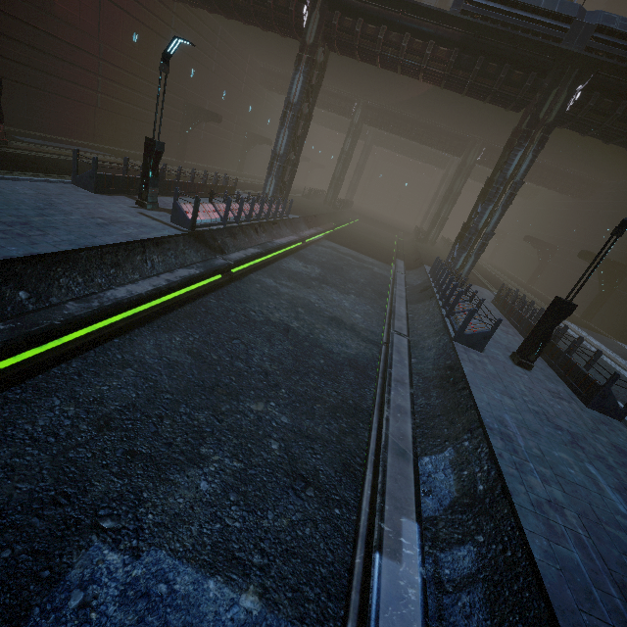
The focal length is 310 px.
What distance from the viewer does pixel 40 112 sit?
18.4m

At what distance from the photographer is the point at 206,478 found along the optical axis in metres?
4.72

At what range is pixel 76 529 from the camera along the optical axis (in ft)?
12.1

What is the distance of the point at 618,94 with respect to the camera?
15211 mm

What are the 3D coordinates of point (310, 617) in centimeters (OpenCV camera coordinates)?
(-4, 357, 368)

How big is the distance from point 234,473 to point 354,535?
2037 millimetres

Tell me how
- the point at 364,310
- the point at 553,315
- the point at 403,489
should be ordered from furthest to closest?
the point at 364,310, the point at 553,315, the point at 403,489

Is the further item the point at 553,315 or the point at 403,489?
the point at 553,315

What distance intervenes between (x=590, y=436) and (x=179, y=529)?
9.30 meters

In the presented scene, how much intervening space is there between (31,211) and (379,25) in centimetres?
1897

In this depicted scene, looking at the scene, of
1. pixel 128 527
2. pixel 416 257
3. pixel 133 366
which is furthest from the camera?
pixel 416 257

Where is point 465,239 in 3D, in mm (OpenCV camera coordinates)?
(9400, -4564, 19344)

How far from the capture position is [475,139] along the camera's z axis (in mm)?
33875

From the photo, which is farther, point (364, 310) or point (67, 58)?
point (67, 58)

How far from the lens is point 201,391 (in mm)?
6250

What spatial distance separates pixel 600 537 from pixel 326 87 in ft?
138

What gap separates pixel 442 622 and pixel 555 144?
115 feet

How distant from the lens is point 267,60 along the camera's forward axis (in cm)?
3400

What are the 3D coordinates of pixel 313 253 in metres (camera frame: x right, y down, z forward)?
(0.03, -3.80, 19.75)

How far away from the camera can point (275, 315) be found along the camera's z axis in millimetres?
10273

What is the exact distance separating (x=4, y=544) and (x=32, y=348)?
321cm

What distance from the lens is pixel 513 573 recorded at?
13.6ft

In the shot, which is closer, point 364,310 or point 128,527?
point 128,527
